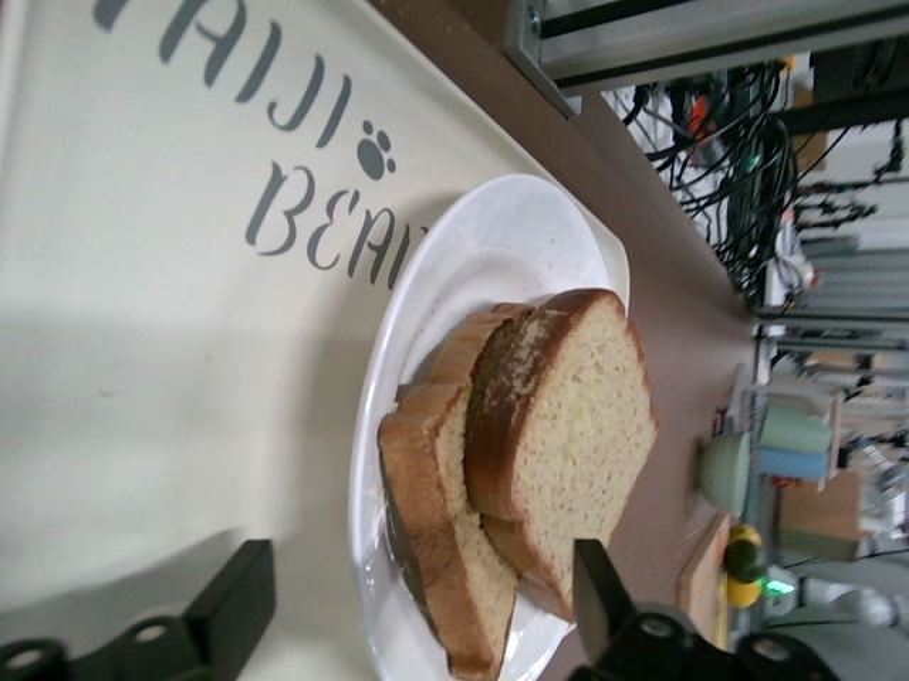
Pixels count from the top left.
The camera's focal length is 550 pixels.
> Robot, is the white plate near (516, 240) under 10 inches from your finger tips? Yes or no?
yes
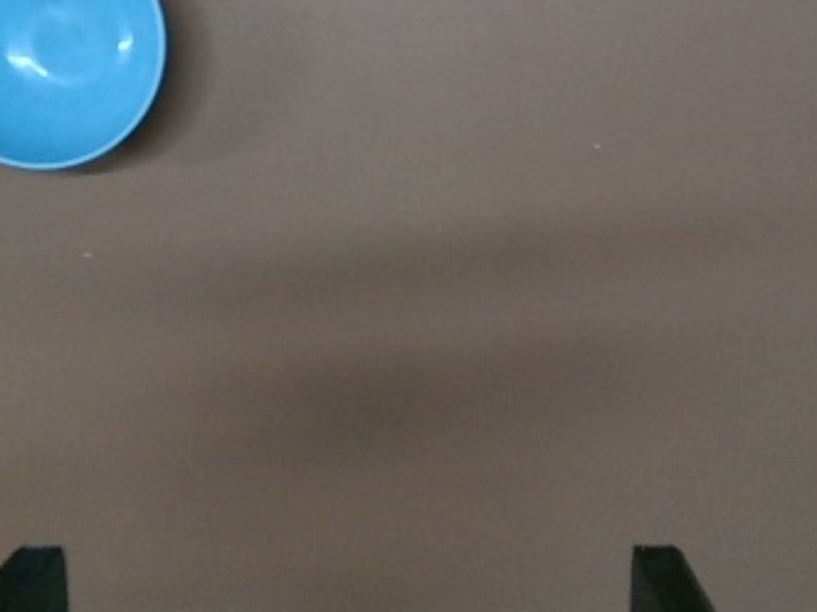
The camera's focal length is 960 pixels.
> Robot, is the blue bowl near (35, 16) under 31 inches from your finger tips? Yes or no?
yes
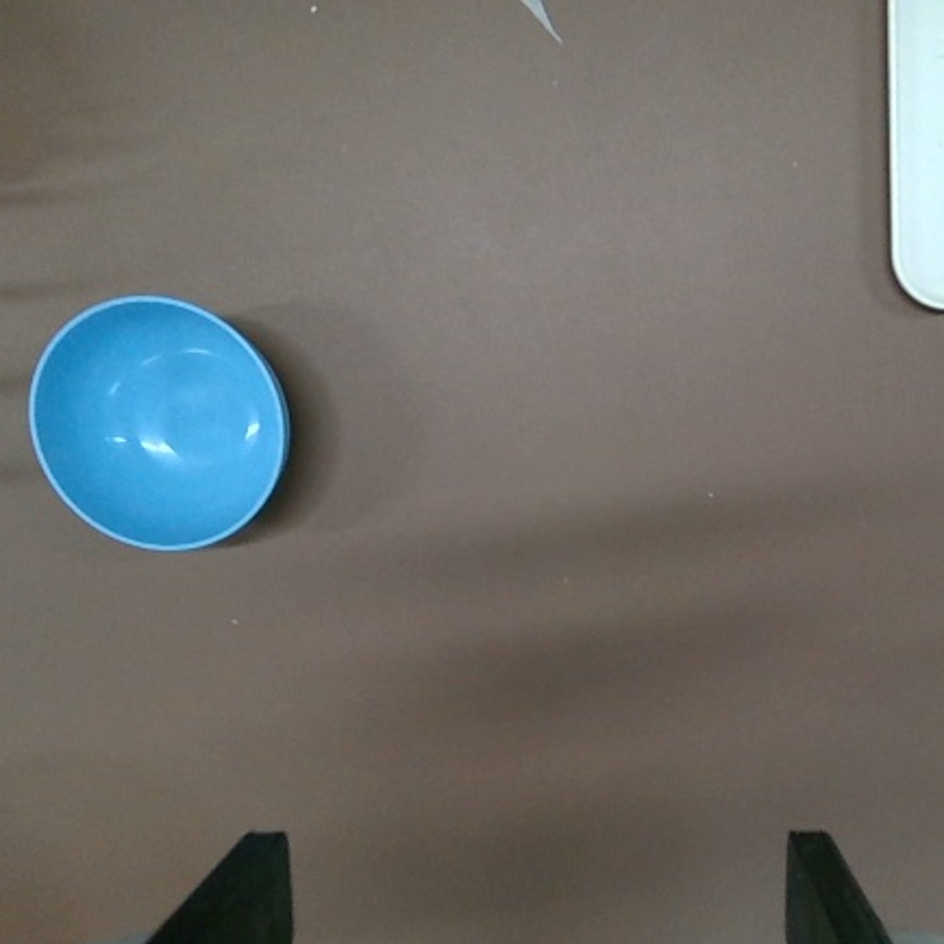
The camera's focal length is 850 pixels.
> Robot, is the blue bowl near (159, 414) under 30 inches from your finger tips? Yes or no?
yes
